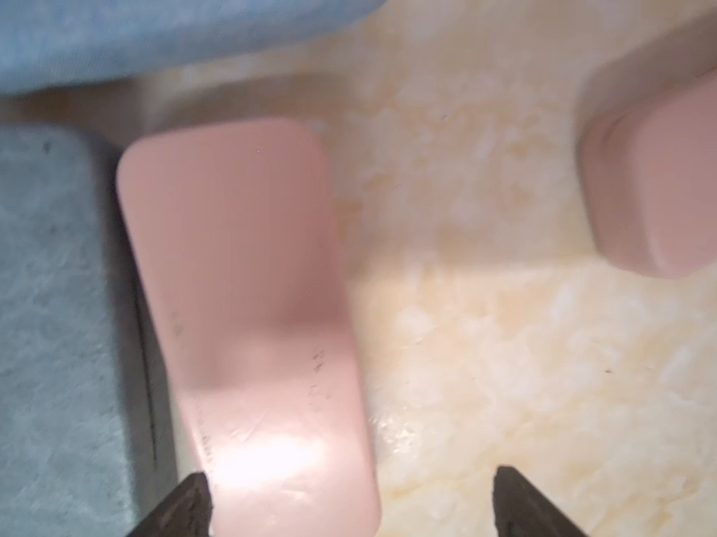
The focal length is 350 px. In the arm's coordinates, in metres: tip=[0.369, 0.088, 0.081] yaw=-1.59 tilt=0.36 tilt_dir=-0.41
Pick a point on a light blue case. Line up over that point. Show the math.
Light blue case: pixel (119, 32)
Going straight down, the gripper lands at: (332, 425)
Offset right in the image ≈ -0.064 m
Offset up in the image ≈ 0.123 m
Image right, in the arm's axes = (cos(yaw), sin(yaw)) = (cos(-1.59), sin(-1.59)) = (-0.019, -1.000)
Image up, in the arm's axes = (-sin(yaw), cos(yaw)) = (1.000, -0.019)
Move = offset right × image right + offset up × image up = -0.064 × (-0.019, -1.000) + 0.123 × (1.000, -0.019) = (0.124, 0.062) m
Goal = tip + move = (0.369, 0.088) + (0.124, 0.062) = (0.493, 0.150) m
Distance to move = √(0.124² + 0.062²) = 0.139 m
Lined up before the move (within 0.02 m)? 0.139 ≥ 0.02, so no
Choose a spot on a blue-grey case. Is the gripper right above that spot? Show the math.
Blue-grey case: pixel (1, 330)
Going straight down, the gripper lands at: (332, 425)
Offset right in the image ≈ -0.107 m
Offset up in the image ≈ 0.040 m
Image right, in the arm's axes = (cos(yaw), sin(yaw)) = (cos(-1.59), sin(-1.59)) = (-0.019, -1.000)
Image up, in the arm's axes = (-sin(yaw), cos(yaw)) = (1.000, -0.019)
Move = offset right × image right + offset up × image up = -0.107 × (-0.019, -1.000) + 0.040 × (1.000, -0.019) = (0.042, 0.106) m
Goal = tip + move = (0.369, 0.088) + (0.042, 0.106) = (0.411, 0.194) m
Distance to move = √(0.042² + 0.106²) = 0.114 m
Lined up (within 0.02 m)? 0.114 ≥ 0.02, so no
